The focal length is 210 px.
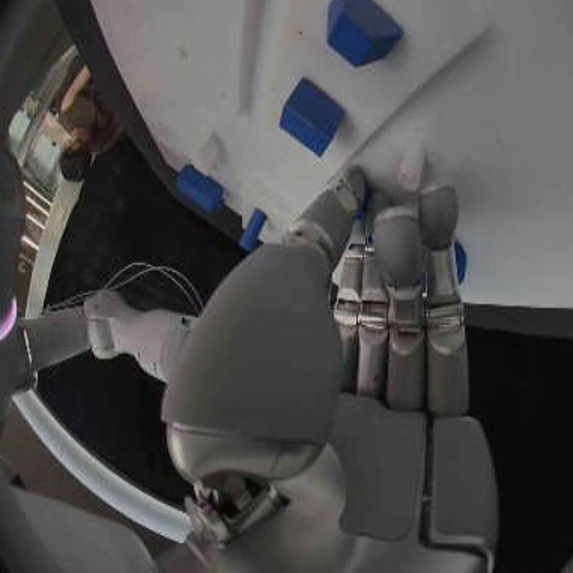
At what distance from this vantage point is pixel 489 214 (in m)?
0.066

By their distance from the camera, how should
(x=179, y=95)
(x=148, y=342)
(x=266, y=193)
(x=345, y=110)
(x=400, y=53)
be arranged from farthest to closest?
(x=148, y=342), (x=266, y=193), (x=179, y=95), (x=345, y=110), (x=400, y=53)

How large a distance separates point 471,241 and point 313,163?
0.105 meters

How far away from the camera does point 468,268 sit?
0.350ft

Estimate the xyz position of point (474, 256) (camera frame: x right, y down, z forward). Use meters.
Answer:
(0.119, -0.014, 0.094)

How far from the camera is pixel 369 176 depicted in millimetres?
103

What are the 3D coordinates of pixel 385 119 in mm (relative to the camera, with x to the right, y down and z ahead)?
(37, -52, 62)

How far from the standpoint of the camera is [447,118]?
1.97 inches

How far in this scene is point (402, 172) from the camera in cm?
7.1

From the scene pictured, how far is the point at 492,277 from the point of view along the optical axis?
9.5cm

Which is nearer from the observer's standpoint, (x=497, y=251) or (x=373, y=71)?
(x=373, y=71)

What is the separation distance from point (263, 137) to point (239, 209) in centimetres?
18.0

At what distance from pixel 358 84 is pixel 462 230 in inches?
3.49

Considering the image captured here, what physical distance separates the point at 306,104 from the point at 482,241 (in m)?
0.113

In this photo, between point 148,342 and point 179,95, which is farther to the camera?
point 148,342

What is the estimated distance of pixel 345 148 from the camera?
0.285 ft

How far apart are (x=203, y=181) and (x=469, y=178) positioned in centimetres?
27.1

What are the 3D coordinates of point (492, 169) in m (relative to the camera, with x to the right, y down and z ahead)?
(0.083, -0.039, 0.050)

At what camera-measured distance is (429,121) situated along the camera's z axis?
0.056 m

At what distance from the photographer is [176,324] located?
1.081ft

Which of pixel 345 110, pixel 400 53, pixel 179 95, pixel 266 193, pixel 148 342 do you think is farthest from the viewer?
pixel 148 342

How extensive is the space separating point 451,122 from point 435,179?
29 millimetres

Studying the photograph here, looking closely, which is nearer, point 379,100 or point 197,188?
point 379,100
